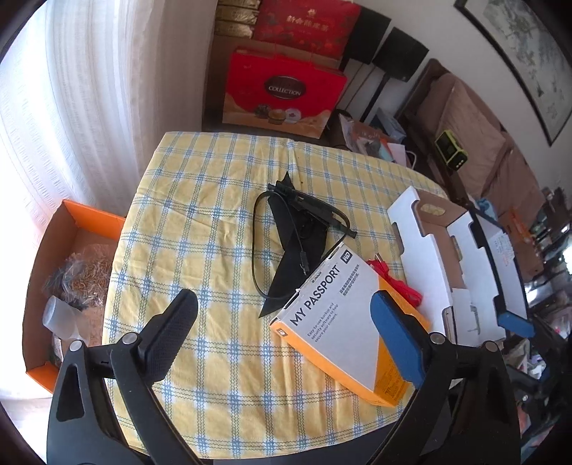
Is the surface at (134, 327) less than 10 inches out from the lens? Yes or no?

Yes.

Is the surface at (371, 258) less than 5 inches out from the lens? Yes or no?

No.

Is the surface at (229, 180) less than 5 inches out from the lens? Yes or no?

No.

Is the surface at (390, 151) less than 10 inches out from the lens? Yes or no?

No.

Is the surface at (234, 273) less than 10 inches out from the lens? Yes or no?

Yes.

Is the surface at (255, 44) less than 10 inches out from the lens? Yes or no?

No.

